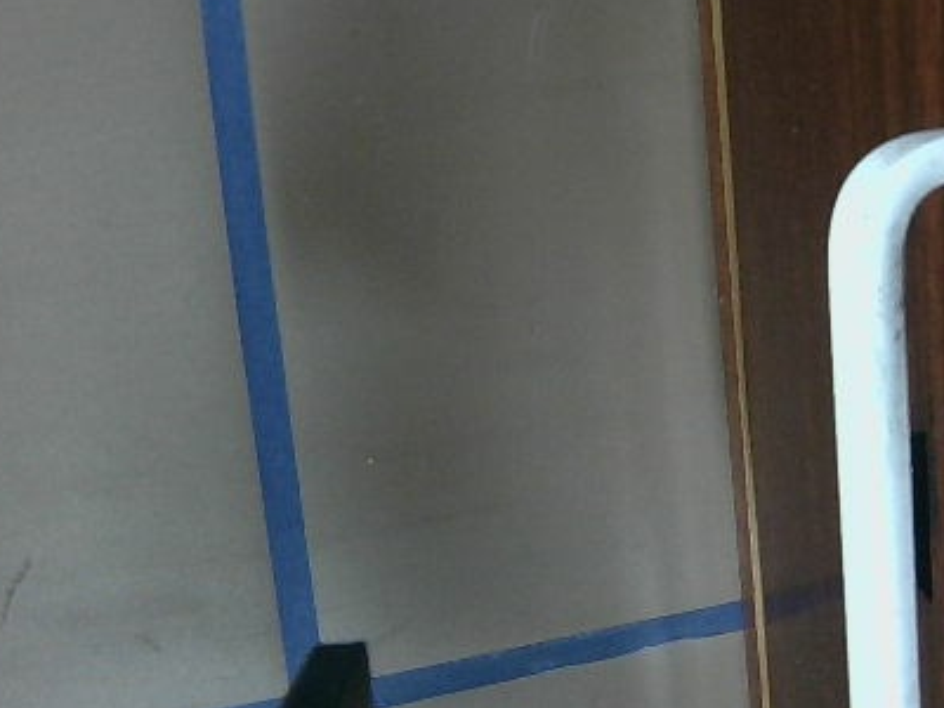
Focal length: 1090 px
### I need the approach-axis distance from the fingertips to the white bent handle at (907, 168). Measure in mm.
17

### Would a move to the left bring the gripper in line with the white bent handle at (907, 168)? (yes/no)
no

